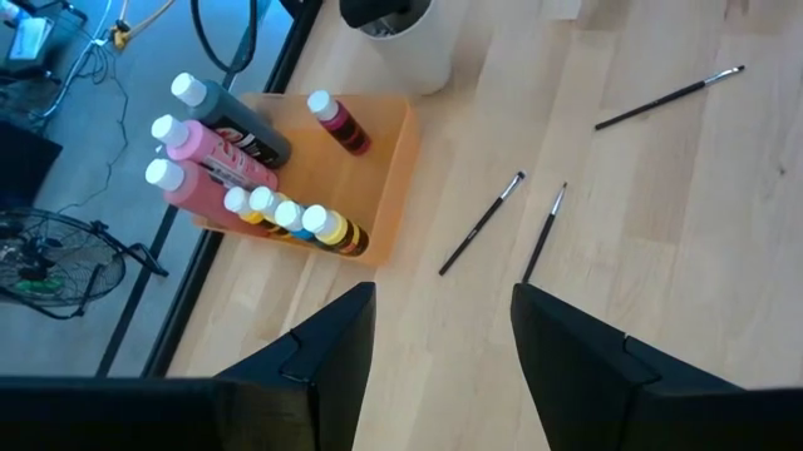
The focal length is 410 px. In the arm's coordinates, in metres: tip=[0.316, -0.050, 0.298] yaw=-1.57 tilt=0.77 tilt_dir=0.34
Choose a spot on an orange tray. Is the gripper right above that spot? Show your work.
Orange tray: pixel (358, 186)
Spot straight below the gripper: (518, 360)
Gap right in the picture ≈ -0.172 m
Gap up in the picture ≈ 0.210 m
Picture right, in the arm's axes = (cos(yaw), sin(yaw)) = (cos(-1.57), sin(-1.57)) = (0.001, -1.000)
Picture up, in the arm's axes = (-sin(yaw), cos(yaw)) = (1.000, 0.001)
Move = gap right · picture right + gap up · picture up = -0.172 · (0.001, -1.000) + 0.210 · (1.000, 0.001) = (0.210, 0.172) m
New position = tip + move = (0.316, -0.050) + (0.210, 0.172) = (0.526, 0.122) m
Length of the move = √(0.210² + 0.172²) = 0.271 m
Lined up (within 0.02 m)? 0.271 ≥ 0.02, so no
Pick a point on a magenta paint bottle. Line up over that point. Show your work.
Magenta paint bottle: pixel (328, 108)
Spot straight below the gripper: (518, 360)
Gap right in the picture ≈ -0.165 m
Gap up in the picture ≈ 0.254 m
Picture right, in the arm's axes = (cos(yaw), sin(yaw)) = (cos(-1.57), sin(-1.57)) = (0.001, -1.000)
Picture up, in the arm's axes = (-sin(yaw), cos(yaw)) = (1.000, 0.001)
Move = gap right · picture right + gap up · picture up = -0.165 · (0.001, -1.000) + 0.254 · (1.000, 0.001) = (0.254, 0.165) m
New position = tip + move = (0.316, -0.050) + (0.254, 0.165) = (0.570, 0.115) m
Length of the move = √(0.254² + 0.165²) = 0.303 m
Lined up already (within 0.02 m)? 0.303 ≥ 0.02, so no
